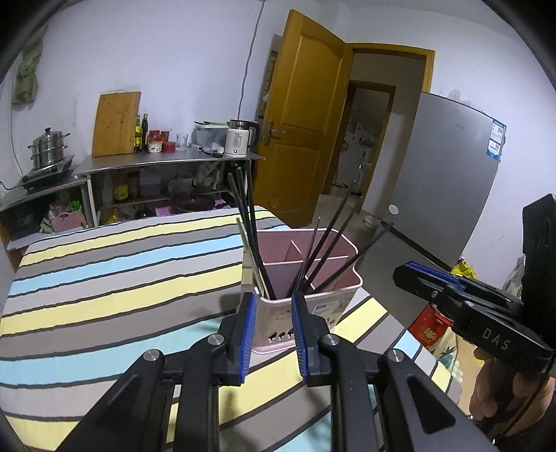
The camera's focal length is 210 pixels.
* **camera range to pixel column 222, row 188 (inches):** 62.6
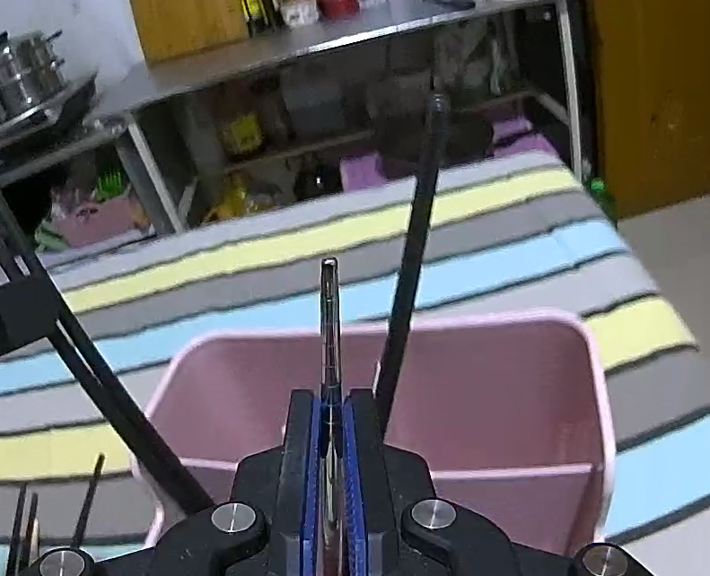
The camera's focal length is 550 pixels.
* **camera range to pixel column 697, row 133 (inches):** 54.0
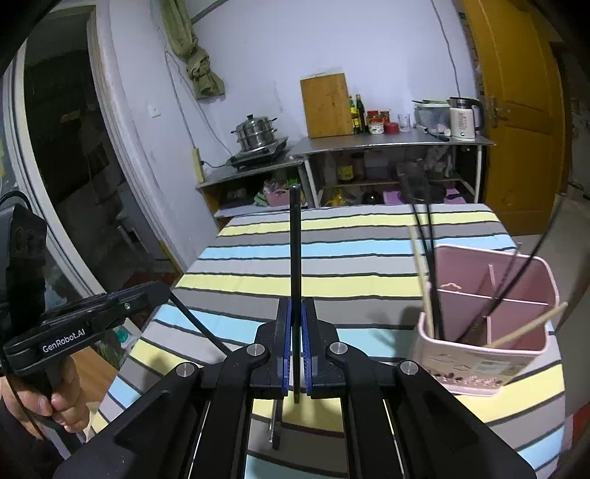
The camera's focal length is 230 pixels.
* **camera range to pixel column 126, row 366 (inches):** 12.4
